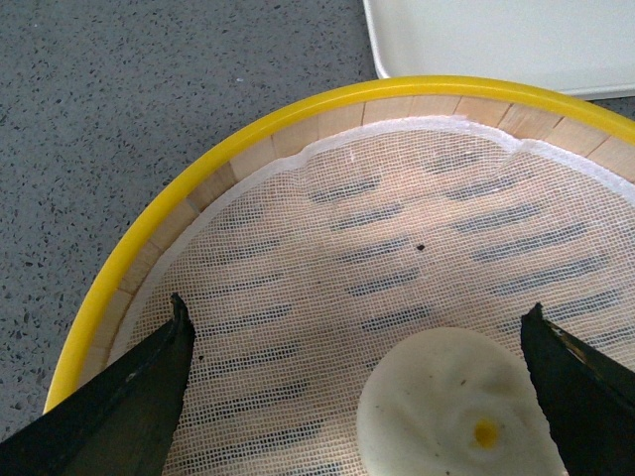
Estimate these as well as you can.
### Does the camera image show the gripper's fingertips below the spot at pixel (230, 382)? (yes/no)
no

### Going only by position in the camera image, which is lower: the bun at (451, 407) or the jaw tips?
the bun at (451, 407)

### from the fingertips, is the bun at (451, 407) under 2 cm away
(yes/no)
no

